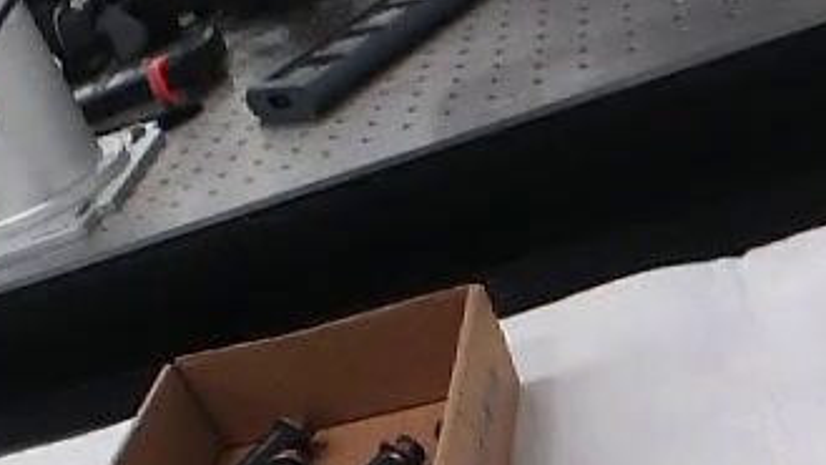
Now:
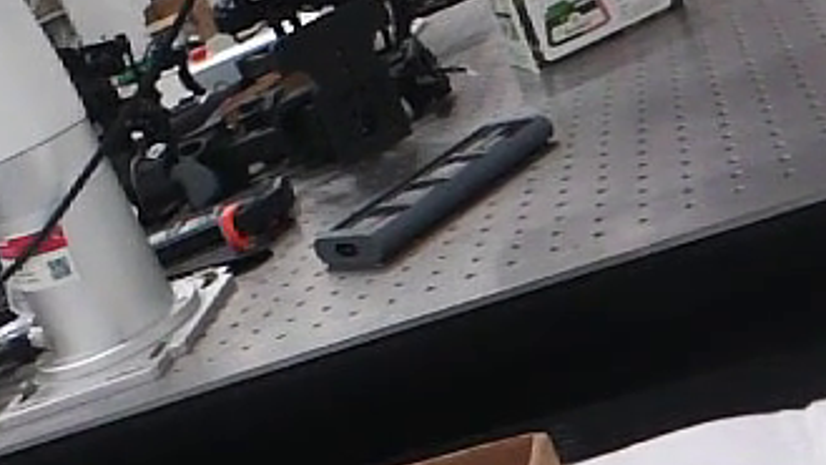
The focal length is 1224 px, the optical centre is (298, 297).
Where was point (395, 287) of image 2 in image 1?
[329, 140]
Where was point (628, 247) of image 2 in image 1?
[568, 94]
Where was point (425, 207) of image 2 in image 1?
[360, 56]
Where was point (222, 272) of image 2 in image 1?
[151, 127]
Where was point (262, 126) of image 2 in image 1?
out of view
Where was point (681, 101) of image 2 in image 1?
out of view
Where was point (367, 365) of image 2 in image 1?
[301, 220]
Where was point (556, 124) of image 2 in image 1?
out of view
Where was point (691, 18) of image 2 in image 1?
out of view
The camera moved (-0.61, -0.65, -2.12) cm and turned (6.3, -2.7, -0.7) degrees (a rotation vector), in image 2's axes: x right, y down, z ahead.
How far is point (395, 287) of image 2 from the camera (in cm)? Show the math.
Same point in image 1: (329, 140)
Lens distortion: small
Without the rotation = (329, 140) rotated by (-6.3, 2.7, 0.7) degrees = (387, 276)
Shift in y = 276 - 287 = -11 px
Pixels from centre = 276 - 297 = -21 px
Depth = (focal length · move down - pixels from centre · move ahead) / shift = (1224 · (-0.65) - (-21) · (-2.12)) / (-11) = (-795.6 - 44.52) / (-11) = -840.12 / (-11) = 76.4 cm
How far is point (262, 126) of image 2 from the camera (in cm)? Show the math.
Same point in image 1: out of view, so can't triangulate
Depth ≈ 121.1 cm
